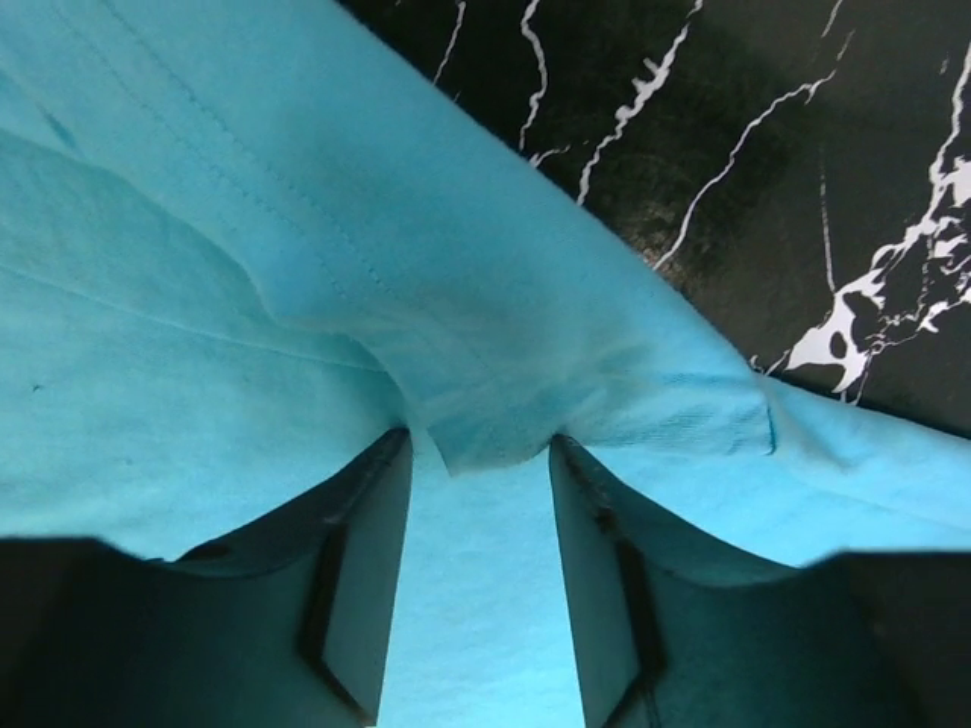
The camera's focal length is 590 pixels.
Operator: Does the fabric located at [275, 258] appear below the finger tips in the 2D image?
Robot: no
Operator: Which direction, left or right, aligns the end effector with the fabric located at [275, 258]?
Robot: left
